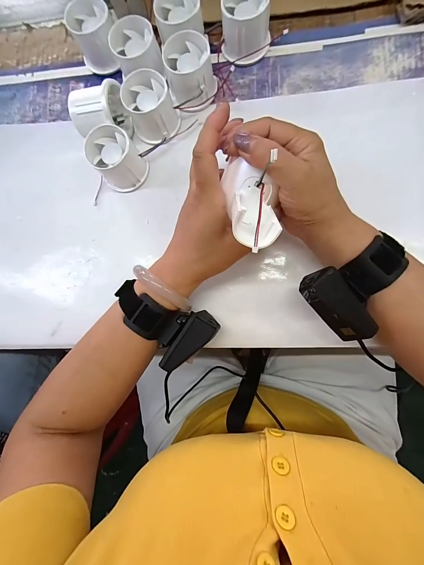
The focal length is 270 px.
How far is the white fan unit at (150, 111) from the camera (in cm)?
30.6
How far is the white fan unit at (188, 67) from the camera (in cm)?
30.4
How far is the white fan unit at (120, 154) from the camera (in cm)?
30.6
